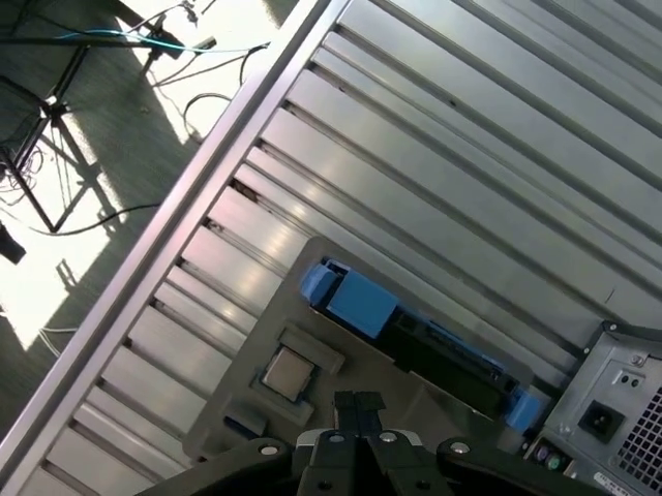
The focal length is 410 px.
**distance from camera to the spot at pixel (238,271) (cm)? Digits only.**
34.3

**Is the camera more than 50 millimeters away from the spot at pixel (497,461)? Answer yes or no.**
Yes

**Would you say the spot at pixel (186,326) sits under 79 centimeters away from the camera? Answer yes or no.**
Yes

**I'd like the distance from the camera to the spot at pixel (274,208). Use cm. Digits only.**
35.2

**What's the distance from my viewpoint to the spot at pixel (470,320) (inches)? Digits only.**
13.4

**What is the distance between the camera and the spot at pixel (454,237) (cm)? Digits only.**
34.6

